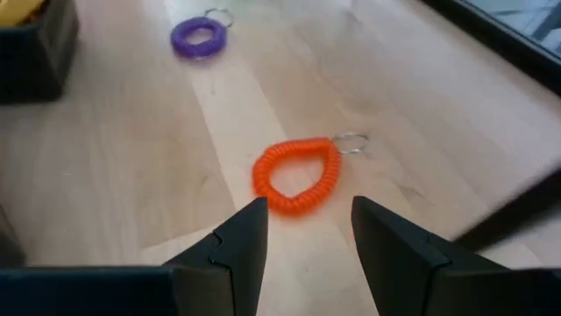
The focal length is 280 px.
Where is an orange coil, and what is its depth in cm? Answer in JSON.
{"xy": [314, 147], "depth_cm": 17.9}
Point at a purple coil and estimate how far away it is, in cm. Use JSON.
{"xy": [203, 49], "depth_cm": 23.8}
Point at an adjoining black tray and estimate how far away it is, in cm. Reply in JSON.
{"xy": [38, 44], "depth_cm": 15.4}
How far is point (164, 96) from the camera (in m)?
0.203
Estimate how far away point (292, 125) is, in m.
0.198
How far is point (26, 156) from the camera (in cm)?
15.9
